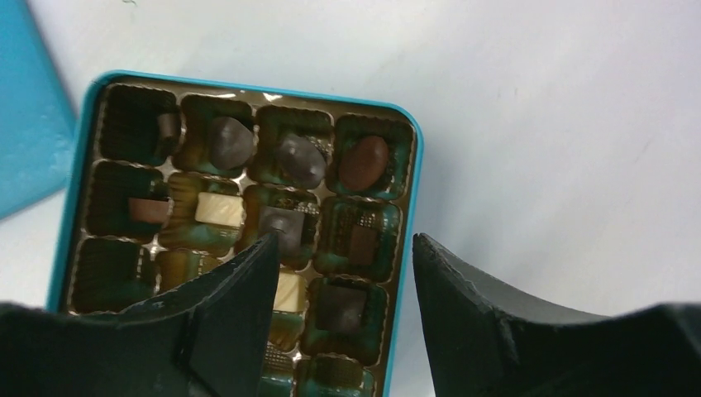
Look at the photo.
Does the lid at (x=37, y=116) have to shift right to be in line with the gripper, which stays put? Yes.
Must the teal box at (x=130, y=255) go left or right to be in the horizontal centre of the picture? Right.
Image-space vertical direction needed to move the teal box at (x=130, y=255) onto the lid at (x=37, y=116): up or down? Up.
Would the fingertips overshoot the level of the teal box at (x=130, y=255) were the gripper moved 4 cm forward along its axis? Yes.
